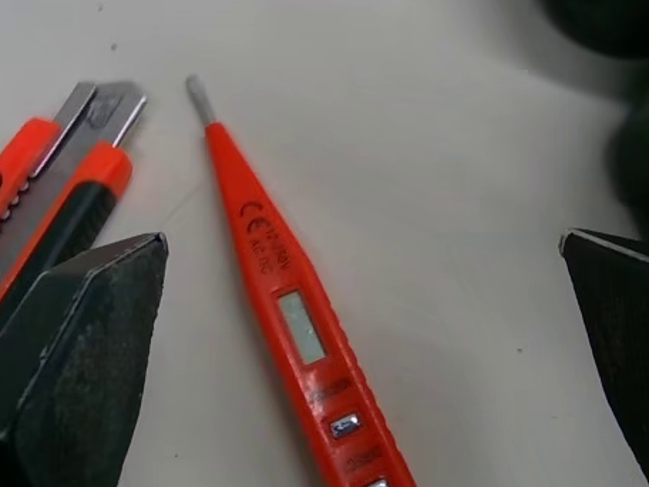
Determine the distance from pixel (276, 425) to the orange-black utility knife at (19, 208). Reply in plain English. Answer: roughly 90 mm
Depth-wise, pixel (276, 425) or the orange-black utility knife at (19, 208): which comes first? Reply in plain English. Answer: It looks like pixel (276, 425) is nearer.
How distant is pixel (251, 440) from the red tester pen at (296, 331)? Reply in plain English. Answer: About 27 mm.
